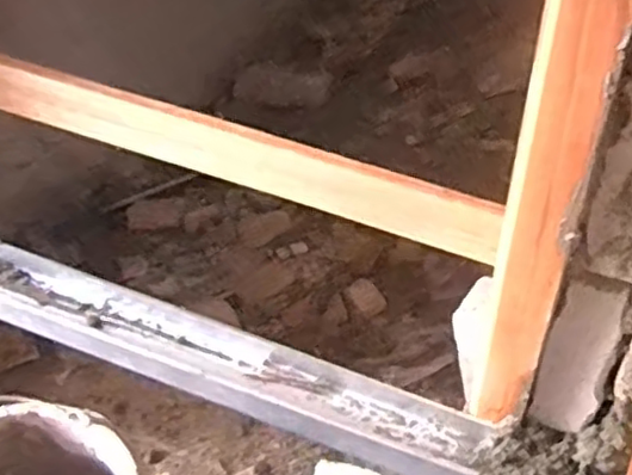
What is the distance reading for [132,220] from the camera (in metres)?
1.44

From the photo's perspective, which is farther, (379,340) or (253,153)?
(379,340)

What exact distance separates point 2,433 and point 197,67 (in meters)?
0.95

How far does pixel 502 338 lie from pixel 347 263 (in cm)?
75.9

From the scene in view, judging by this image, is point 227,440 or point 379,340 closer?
point 227,440

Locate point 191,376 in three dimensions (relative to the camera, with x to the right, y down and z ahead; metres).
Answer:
(-0.115, 0.131, 0.732)

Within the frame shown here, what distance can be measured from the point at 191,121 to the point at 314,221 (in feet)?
2.01

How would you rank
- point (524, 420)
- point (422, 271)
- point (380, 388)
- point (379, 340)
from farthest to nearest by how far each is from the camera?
point (422, 271) > point (379, 340) > point (380, 388) > point (524, 420)

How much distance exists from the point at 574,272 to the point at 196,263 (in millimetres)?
927

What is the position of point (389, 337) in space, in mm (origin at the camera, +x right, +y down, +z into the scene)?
(119, 162, 1230)

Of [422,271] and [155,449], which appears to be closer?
[155,449]

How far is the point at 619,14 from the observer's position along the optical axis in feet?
1.35

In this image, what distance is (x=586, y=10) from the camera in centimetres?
42.1

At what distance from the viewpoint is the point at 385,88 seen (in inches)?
69.04

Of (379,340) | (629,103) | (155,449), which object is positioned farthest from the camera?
(379,340)

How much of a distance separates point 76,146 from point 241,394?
0.75 meters

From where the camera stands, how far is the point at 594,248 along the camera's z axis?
52.6 centimetres

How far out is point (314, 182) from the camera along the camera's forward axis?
77.1 cm

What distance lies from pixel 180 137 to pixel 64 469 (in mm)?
436

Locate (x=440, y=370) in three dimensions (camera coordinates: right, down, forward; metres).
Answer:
(0.191, 0.204, 1.151)

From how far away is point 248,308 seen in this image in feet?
4.23

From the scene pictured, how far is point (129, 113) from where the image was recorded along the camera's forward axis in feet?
2.71

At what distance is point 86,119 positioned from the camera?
84.3cm
